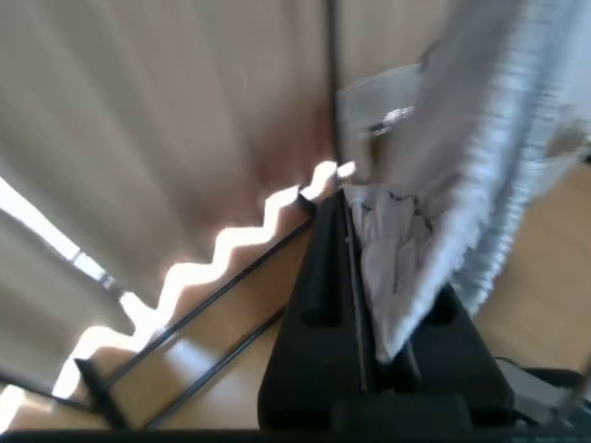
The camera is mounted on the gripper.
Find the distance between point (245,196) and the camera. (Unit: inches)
43.0 inches
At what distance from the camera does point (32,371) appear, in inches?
38.2 inches
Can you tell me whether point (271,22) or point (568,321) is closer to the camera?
point (271,22)
